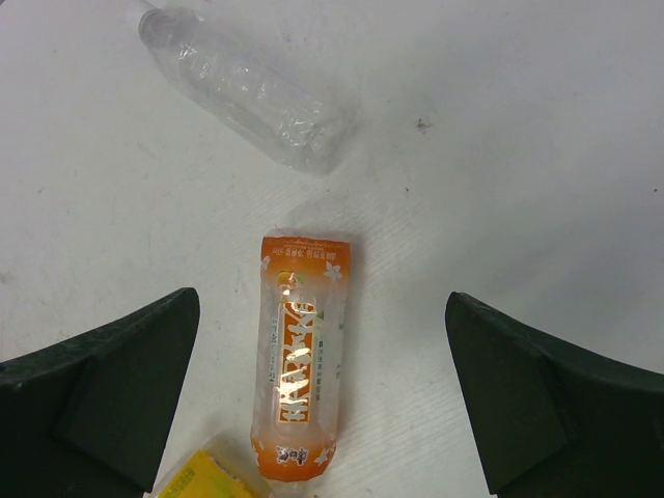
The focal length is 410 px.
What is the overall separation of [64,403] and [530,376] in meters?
0.09

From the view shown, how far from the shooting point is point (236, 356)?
0.35 m

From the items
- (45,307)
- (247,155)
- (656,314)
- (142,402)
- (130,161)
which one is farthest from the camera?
(45,307)

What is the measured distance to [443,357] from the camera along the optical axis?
0.31m

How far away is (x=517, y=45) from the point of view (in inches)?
11.70

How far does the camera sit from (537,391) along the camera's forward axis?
0.08 m

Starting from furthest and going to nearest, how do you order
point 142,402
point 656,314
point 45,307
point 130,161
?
point 45,307, point 130,161, point 656,314, point 142,402

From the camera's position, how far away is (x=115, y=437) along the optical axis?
9.2 centimetres

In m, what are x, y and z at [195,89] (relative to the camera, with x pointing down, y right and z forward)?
(-0.144, -0.122, 0.369)

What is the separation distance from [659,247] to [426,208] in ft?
0.51

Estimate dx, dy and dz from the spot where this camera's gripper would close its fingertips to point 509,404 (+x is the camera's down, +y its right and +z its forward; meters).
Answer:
(0.019, 0.046, -0.052)

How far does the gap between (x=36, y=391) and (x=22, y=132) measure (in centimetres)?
47.3

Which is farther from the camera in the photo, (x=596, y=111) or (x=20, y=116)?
(x=20, y=116)

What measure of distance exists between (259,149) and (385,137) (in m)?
0.11

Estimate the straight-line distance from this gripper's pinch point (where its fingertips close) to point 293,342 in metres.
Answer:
0.14

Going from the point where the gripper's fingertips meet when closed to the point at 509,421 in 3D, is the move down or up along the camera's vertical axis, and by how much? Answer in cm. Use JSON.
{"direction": "down", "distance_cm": 2.3}

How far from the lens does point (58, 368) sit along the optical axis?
2.98 inches

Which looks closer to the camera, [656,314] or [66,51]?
[656,314]

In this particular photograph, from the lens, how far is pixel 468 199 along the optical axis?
30.5 centimetres

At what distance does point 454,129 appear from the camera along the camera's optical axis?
0.31 m

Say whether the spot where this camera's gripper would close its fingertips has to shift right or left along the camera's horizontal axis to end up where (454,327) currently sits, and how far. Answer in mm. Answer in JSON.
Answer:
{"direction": "right", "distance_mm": 46}

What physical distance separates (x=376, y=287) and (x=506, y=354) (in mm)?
223

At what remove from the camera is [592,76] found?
0.28 meters

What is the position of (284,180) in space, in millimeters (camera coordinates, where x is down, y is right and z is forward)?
(-57, -38, 345)

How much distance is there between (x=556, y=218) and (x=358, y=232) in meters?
0.14

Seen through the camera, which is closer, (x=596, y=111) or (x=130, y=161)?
(x=596, y=111)

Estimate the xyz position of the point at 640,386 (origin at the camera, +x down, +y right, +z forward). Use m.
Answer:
(0.022, 0.049, 0.064)
